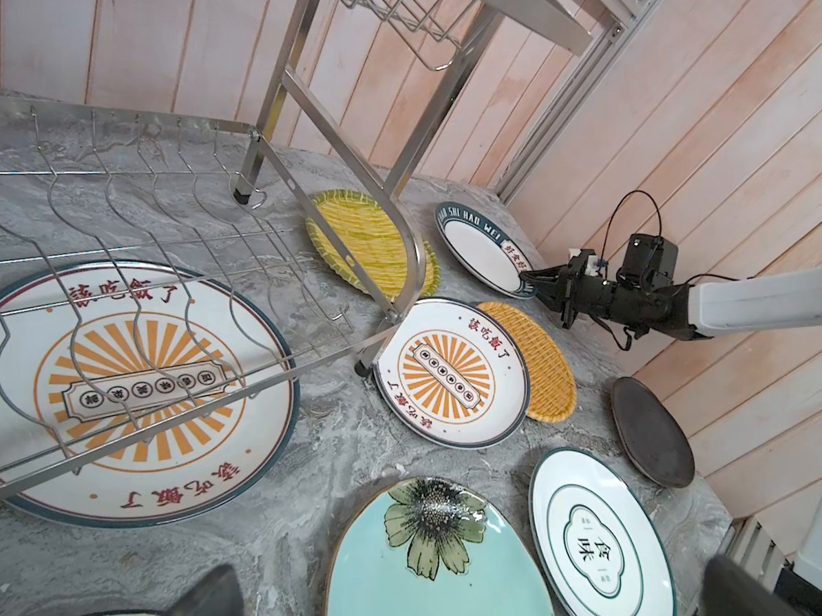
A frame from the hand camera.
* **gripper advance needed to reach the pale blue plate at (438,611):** 0.16 m
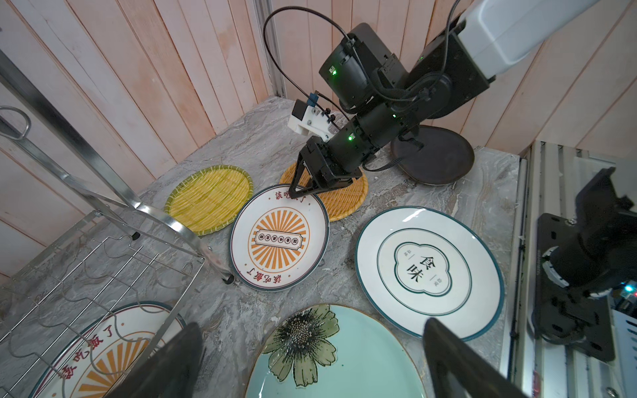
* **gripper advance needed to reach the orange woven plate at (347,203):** 0.31 m
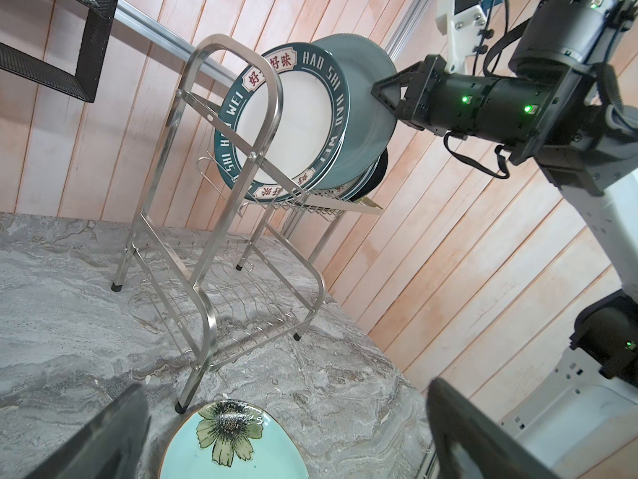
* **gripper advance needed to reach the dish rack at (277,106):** 0.25 m
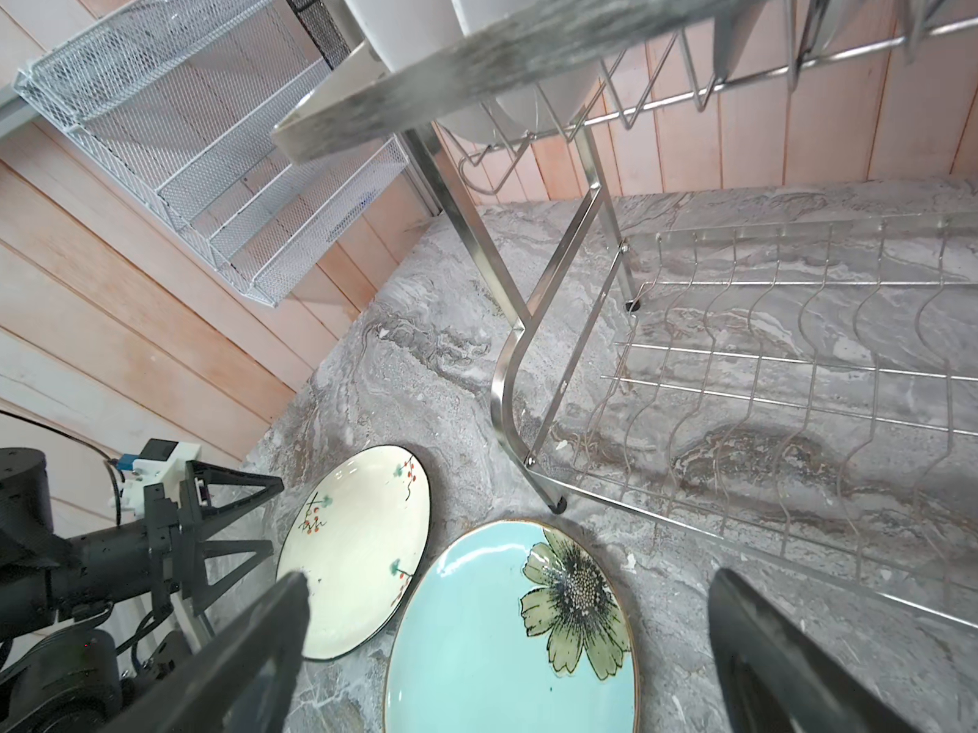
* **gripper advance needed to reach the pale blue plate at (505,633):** 0.14 m
